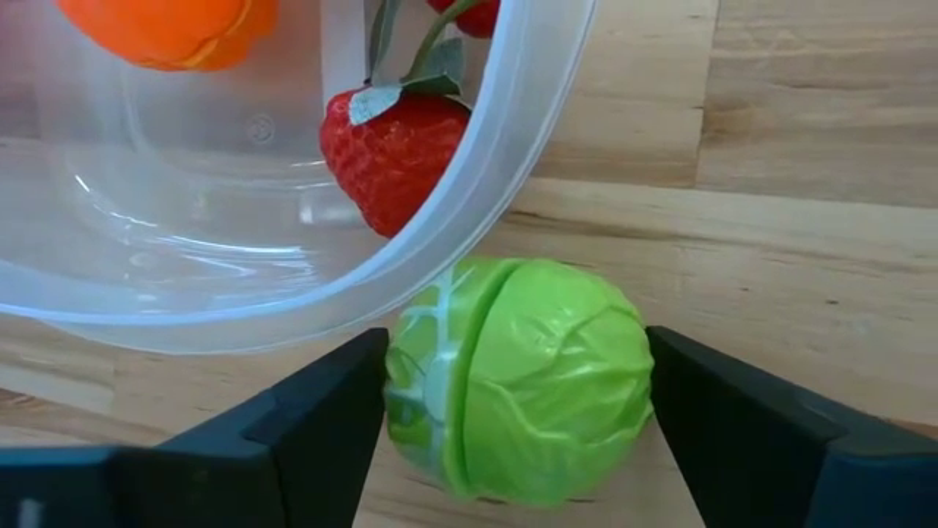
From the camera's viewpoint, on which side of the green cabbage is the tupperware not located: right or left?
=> right
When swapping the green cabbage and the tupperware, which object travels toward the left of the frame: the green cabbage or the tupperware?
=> the green cabbage
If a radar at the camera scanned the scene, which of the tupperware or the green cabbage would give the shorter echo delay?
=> the green cabbage
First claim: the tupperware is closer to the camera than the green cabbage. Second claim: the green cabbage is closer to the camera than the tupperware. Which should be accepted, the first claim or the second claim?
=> the second claim
